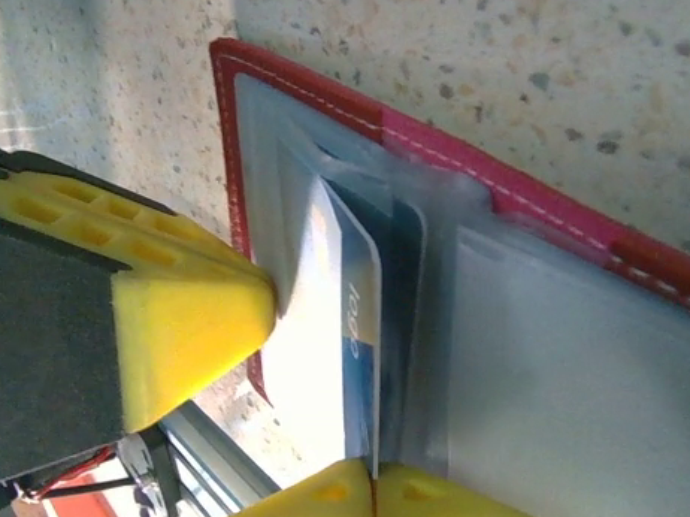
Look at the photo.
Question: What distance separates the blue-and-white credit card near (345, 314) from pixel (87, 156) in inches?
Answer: 7.1

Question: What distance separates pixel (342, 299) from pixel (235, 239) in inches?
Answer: 2.1

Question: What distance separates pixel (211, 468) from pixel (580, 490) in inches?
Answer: 8.7

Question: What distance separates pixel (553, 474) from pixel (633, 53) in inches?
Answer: 2.4

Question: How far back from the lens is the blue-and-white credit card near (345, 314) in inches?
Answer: 4.4

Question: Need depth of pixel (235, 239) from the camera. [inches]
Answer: 6.2

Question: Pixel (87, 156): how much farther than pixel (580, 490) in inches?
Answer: 6.4

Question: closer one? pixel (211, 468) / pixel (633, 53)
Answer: pixel (633, 53)

